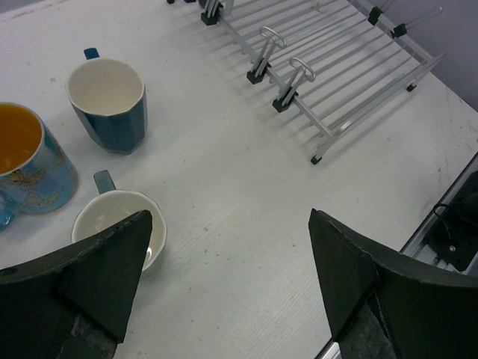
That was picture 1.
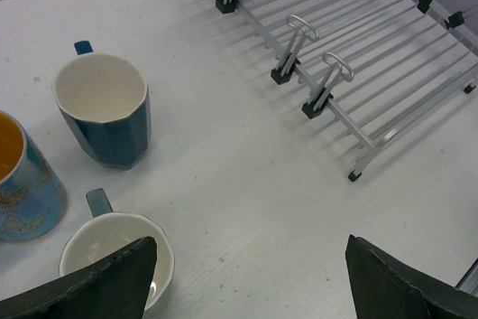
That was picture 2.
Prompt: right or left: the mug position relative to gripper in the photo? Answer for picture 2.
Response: left

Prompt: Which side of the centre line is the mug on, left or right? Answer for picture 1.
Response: left

